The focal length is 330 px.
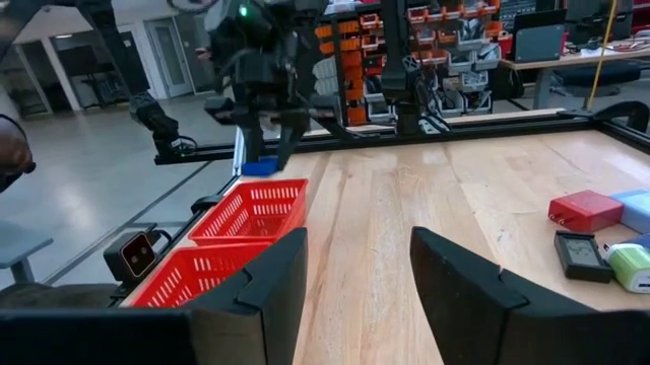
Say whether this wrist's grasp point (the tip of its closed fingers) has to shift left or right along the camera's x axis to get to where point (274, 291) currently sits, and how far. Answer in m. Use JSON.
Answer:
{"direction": "left", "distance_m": 0.021}

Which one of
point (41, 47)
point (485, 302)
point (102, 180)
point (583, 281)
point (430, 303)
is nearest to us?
point (485, 302)

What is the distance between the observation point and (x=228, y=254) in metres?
0.347

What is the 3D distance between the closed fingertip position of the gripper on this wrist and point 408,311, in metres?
0.231

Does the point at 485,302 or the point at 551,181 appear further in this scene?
the point at 551,181

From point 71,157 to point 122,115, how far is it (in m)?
1.346

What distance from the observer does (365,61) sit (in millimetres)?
2449

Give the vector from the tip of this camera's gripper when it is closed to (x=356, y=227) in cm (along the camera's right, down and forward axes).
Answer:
(3.1, 4.1, 34.2)

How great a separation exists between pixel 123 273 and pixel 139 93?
19.08 inches

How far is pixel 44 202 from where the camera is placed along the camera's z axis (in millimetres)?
2920

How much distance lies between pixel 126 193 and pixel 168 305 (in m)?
3.007

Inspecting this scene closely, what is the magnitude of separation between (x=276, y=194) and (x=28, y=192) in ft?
13.017

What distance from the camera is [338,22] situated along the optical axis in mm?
2434

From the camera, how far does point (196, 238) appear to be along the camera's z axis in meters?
0.367

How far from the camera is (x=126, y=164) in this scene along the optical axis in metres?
3.602

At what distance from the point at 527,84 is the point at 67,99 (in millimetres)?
5914

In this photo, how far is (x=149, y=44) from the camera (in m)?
4.851

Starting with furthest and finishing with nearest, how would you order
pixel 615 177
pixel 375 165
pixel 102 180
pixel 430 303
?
pixel 102 180
pixel 375 165
pixel 615 177
pixel 430 303

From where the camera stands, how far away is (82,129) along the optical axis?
4.809 meters

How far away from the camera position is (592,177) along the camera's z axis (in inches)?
18.95

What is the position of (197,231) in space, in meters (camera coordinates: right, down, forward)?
(-0.153, 0.056, 0.389)

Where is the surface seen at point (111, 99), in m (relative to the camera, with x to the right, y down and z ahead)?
(-3.193, -1.254, 4.840)

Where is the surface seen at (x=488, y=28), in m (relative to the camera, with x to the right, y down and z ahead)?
(0.999, -0.964, 2.022)

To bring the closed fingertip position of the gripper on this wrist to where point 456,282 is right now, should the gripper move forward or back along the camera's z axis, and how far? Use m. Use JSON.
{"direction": "back", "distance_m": 0.034}

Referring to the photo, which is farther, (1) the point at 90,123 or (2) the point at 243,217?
(1) the point at 90,123

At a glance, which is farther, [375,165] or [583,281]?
[375,165]

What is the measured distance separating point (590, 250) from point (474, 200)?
0.160 meters
